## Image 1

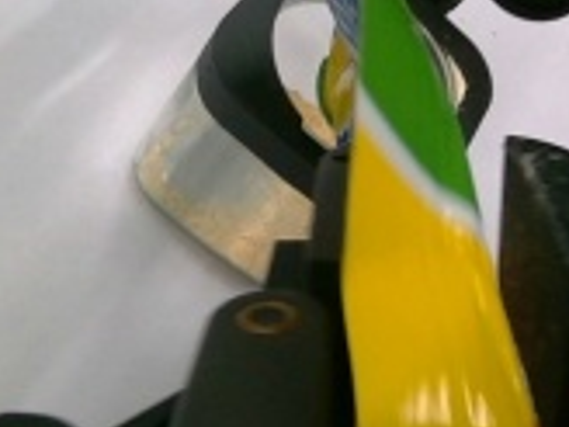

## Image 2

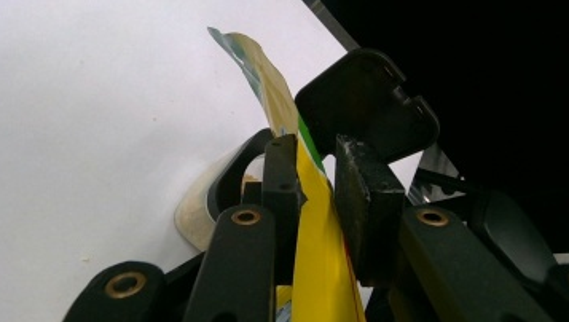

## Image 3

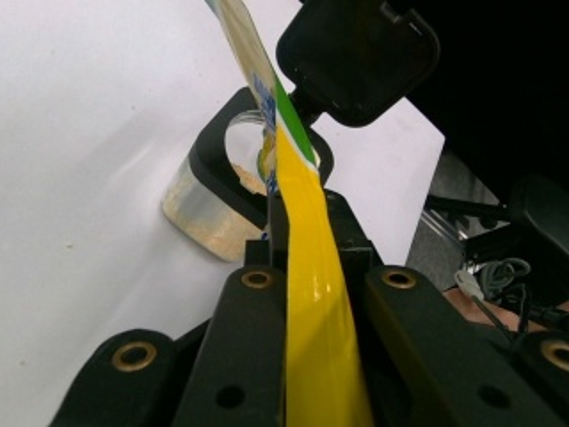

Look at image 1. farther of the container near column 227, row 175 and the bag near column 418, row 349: container
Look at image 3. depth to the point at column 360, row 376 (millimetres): 68
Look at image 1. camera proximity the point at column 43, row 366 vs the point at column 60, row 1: point at column 43, row 366
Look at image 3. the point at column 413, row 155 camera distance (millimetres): 420
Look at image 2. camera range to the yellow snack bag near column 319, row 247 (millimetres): 84
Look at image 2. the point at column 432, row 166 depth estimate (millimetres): 1504
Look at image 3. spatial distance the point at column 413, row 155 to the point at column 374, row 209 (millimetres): 98
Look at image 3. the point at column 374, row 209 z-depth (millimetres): 363
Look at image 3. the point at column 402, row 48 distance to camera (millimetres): 198
